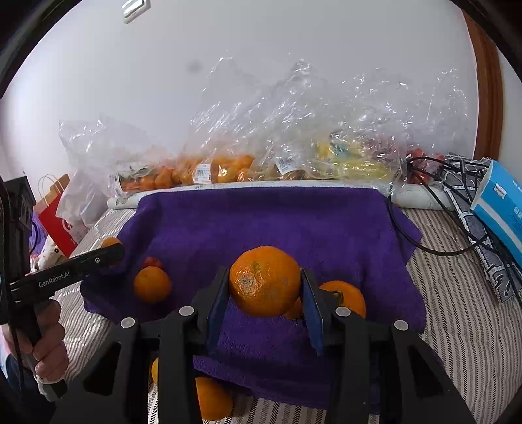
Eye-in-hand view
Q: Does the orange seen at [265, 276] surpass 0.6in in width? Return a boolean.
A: true
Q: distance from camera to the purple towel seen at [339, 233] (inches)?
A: 8.1in
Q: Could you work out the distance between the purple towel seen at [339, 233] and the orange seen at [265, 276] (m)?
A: 0.133m
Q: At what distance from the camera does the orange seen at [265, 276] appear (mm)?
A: 100mm
